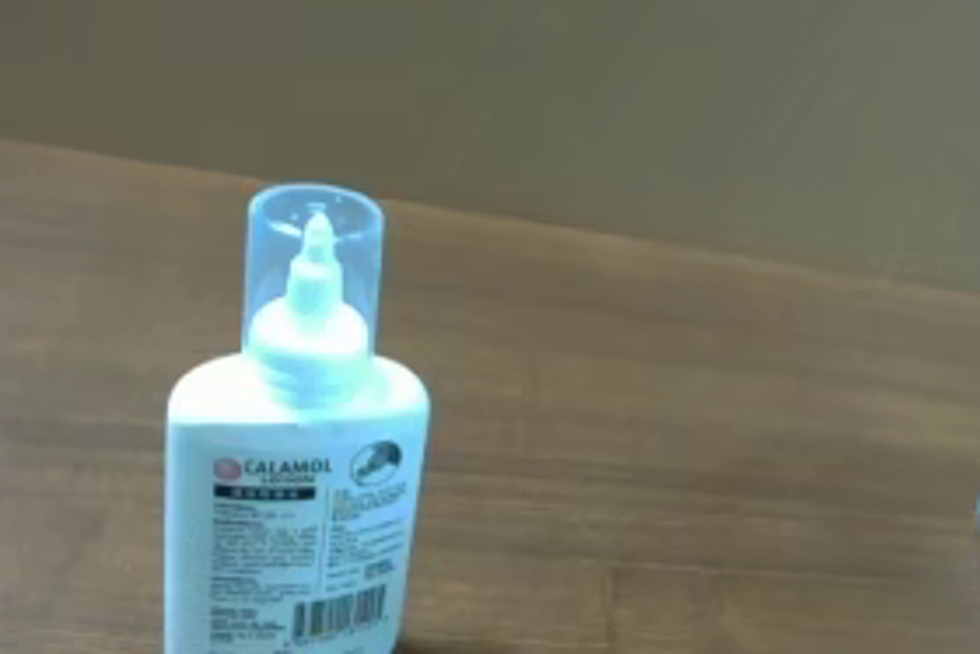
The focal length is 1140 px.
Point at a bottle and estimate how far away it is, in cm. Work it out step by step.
Pixel: (295, 414)
Opposite edges: (166, 444), (425, 444)
Size in the image = 425 − 166 = 259 px
Actual size ≈ 6.0 cm
Distance = focal length × actual size / size in the image = 1140 × 6.0 / 259 = 26.4 cm
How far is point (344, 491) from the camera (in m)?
0.277
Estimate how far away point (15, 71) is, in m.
0.559
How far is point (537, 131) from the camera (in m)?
0.600
